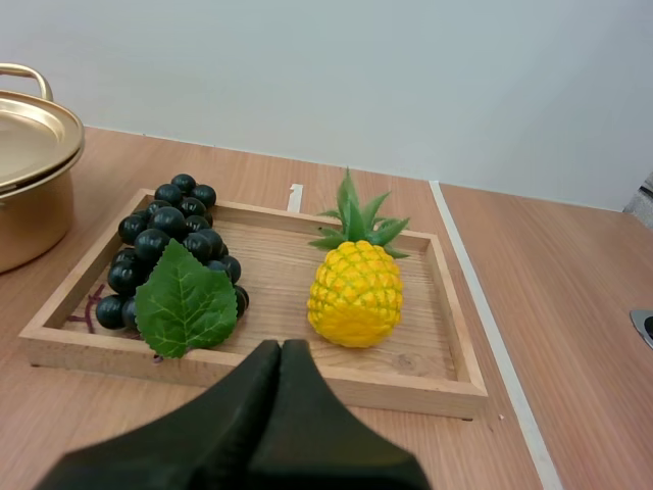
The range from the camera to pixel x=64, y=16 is thirty-nine centimetres.
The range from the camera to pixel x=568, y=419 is twenty-five centimetres.
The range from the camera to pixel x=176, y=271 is twenty-one centimetres.
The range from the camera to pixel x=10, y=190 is twenty-three centimetres.
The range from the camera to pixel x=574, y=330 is thirty-two centimetres.
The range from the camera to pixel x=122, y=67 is forty-two centimetres.
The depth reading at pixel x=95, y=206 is thirty-four centimetres.
